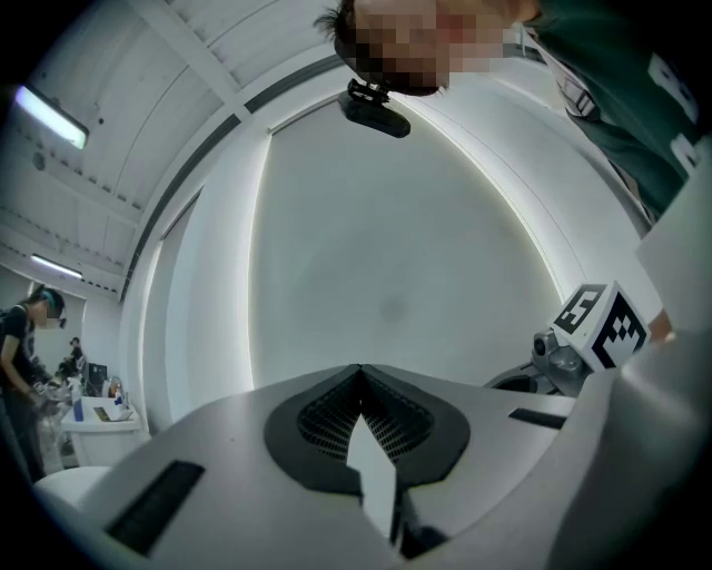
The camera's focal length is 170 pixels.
Which has the lower depth value, the surface at (219, 212) or the surface at (214, 366)?
1. the surface at (219, 212) 2. the surface at (214, 366)
-> 2.
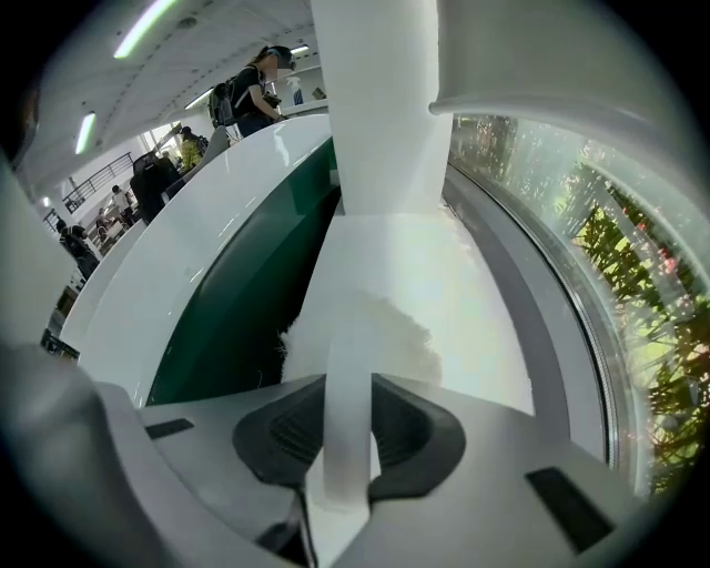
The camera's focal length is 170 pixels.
Which has the lower depth value, the surface at (456, 144) or the glossy bathtub at (472, 294)?
1. the surface at (456, 144) 2. the glossy bathtub at (472, 294)
-> 2.
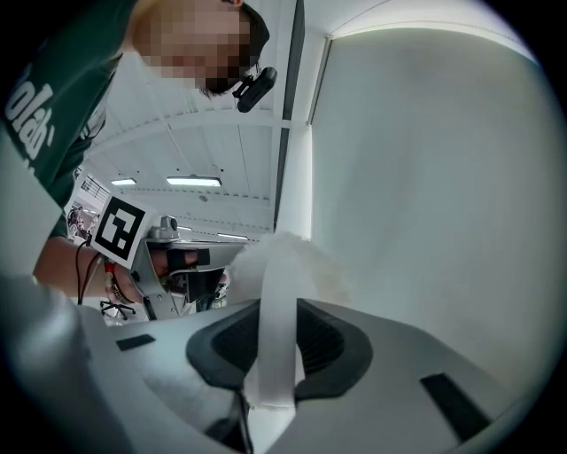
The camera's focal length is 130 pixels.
Which has the lower depth value, the surface at (201, 148) or the surface at (236, 210)?
1. the surface at (201, 148) 2. the surface at (236, 210)
-> 1.
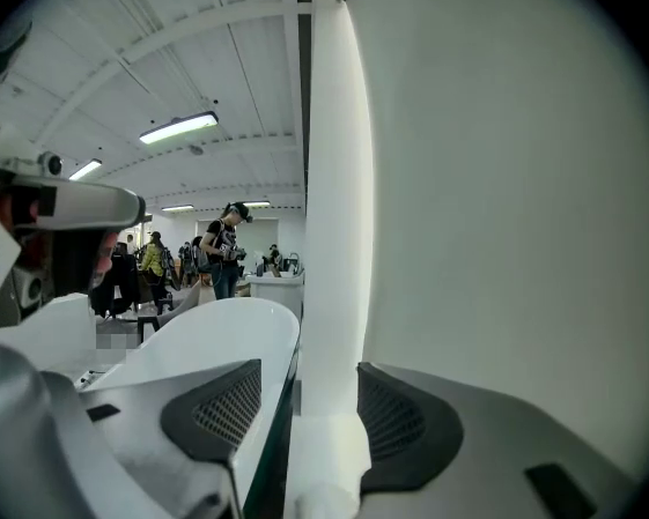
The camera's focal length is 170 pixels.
Which has the lower depth value, the surface at (345, 176) or the surface at (216, 360)?
1. the surface at (345, 176) 2. the surface at (216, 360)
-> 1.
